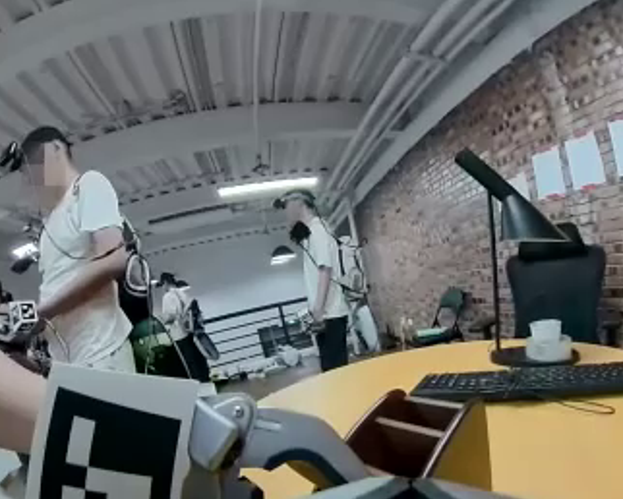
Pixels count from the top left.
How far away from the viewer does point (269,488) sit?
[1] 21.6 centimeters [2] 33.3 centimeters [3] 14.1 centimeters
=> [2] 33.3 centimeters
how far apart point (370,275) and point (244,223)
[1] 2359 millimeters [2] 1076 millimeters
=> [1] 2359 millimeters
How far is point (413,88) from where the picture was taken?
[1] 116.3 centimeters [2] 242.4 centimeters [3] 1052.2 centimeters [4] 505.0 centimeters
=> [2] 242.4 centimeters
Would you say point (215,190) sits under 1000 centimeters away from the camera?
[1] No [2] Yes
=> [2] Yes
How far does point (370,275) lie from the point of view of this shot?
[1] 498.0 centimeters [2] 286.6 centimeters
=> [1] 498.0 centimeters
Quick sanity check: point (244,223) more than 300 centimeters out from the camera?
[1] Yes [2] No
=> [1] Yes
